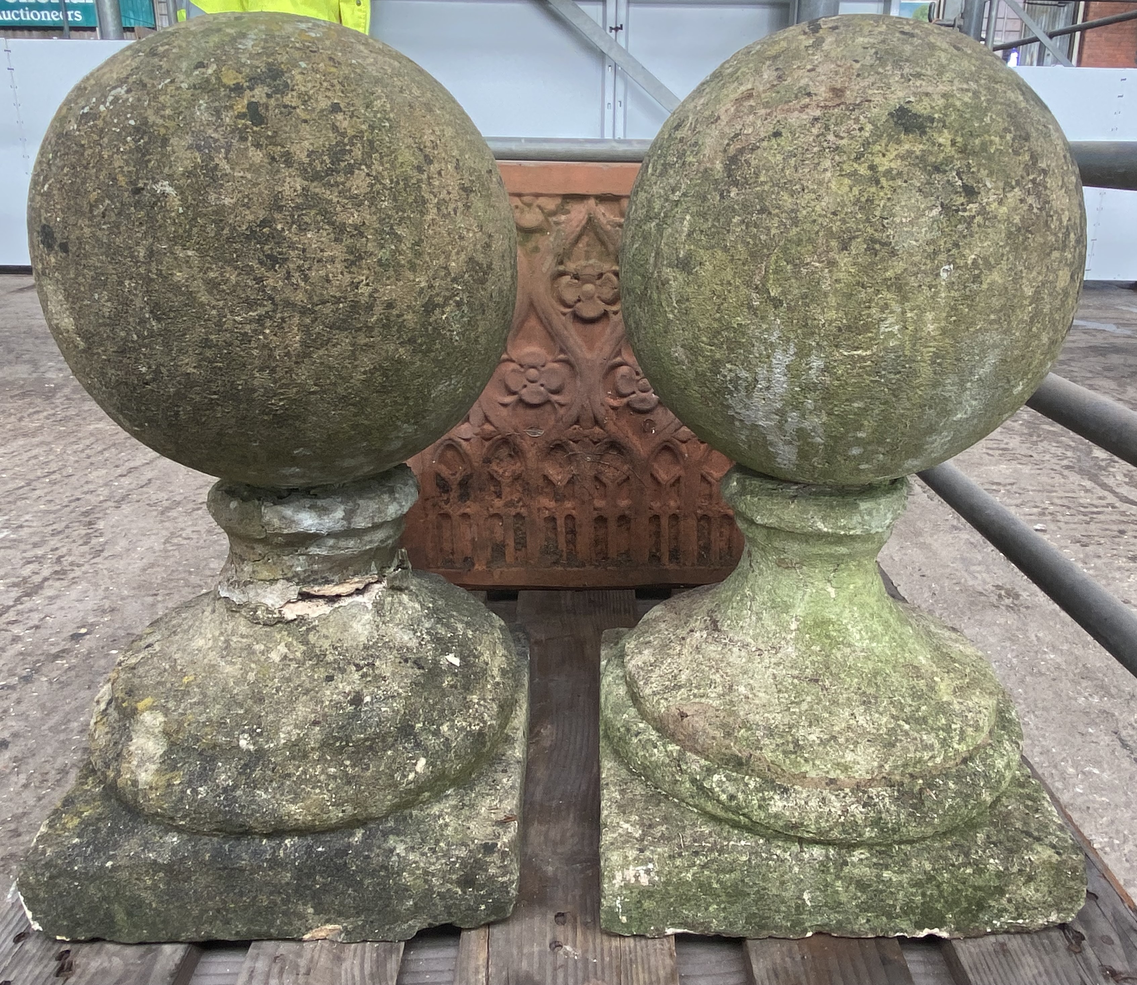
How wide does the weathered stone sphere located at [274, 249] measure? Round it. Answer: 38 centimetres
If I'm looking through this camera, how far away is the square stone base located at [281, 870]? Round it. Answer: 98 centimetres
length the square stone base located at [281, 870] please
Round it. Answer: 42 centimetres
